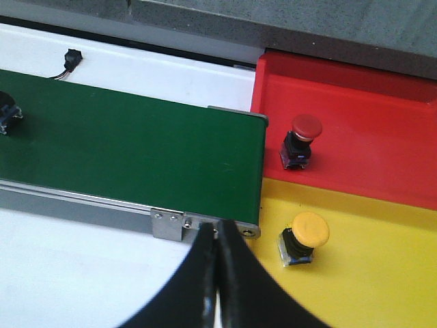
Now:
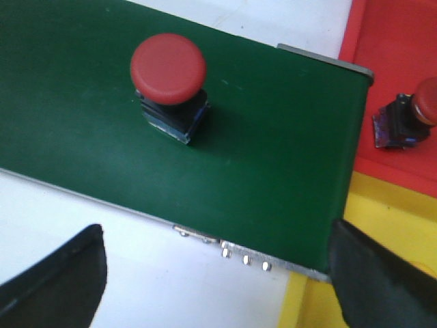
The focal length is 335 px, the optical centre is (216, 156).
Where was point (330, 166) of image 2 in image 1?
[248, 166]
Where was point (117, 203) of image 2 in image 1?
[113, 198]
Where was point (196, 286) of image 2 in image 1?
[171, 273]
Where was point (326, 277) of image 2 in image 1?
[256, 227]
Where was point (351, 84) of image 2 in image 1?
[255, 123]
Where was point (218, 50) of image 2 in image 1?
[172, 111]
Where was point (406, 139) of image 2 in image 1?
[298, 156]
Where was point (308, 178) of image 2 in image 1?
[235, 174]
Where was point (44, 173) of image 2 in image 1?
[63, 185]
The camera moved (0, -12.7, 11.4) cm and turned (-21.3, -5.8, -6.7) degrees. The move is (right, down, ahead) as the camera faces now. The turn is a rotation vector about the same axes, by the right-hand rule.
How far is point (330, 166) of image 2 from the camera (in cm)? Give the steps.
Match in image 1: (248, 166)
Lens distortion: small
With the camera's turn undone = (248, 166) rotated by (21.3, 5.8, 6.7) degrees = (292, 42)
Shift in y = 42 - 166 = -124 px
Pixels from centre = 42 - 156 = -114 px
Depth = (focal length * move down - pixels from centre * move ahead) / shift = (335 * (-12.7) - (-114) * 11.4) / (-124) = (-4254.5 - (-1299.6)) / (-124) = -2954.9 / (-124) = 23.8 cm
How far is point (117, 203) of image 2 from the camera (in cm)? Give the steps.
Match in image 1: (113, 198)
Lens distortion: small
With the camera's turn undone = (113, 198) rotated by (21.3, 5.8, 6.7) degrees = (150, 62)
Shift in y = 62 - 203 = -141 px
Pixels from centre = 62 - 156 = -94 px
Depth = (focal length * move down - pixels from centre * move ahead) / shift = (335 * (-12.7) - (-94) * 11.4) / (-141) = (-4254.5 - (-1071.6)) / (-141) = -3182.9 / (-141) = 22.6 cm
